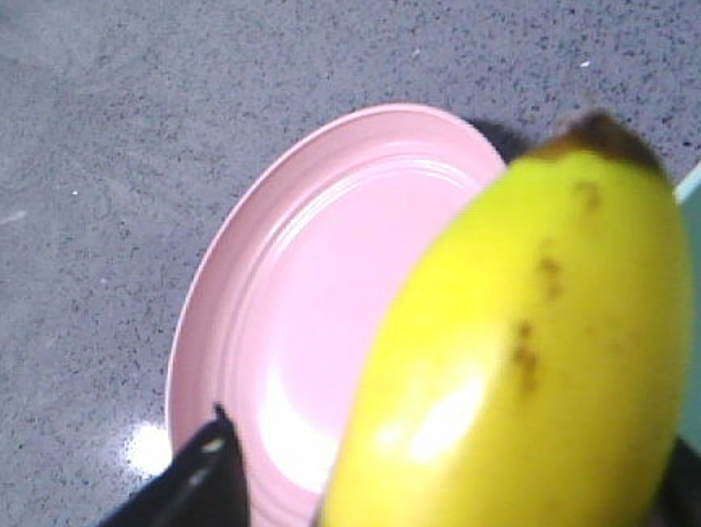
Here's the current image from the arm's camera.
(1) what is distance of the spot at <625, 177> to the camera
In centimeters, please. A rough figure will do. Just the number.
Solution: 8
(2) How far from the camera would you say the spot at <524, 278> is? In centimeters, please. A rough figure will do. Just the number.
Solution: 8
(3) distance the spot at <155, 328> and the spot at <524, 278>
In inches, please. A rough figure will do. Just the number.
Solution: 16
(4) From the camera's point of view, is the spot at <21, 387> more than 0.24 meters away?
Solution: Yes
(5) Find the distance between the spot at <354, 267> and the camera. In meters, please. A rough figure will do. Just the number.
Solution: 0.37
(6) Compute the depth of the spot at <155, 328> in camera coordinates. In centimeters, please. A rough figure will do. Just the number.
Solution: 47
